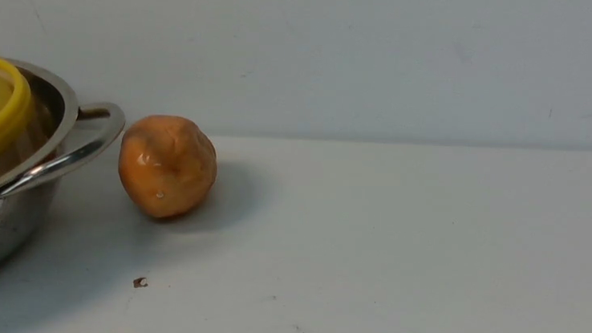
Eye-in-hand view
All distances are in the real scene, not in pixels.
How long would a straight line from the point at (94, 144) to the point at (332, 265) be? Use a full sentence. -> The distance separating the point at (94, 144) and the point at (332, 265) is roughly 15.3 cm.
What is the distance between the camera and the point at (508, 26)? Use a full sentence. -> Measured from the camera, the point at (508, 26) is 52.7 cm away.
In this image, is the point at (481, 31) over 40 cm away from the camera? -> yep
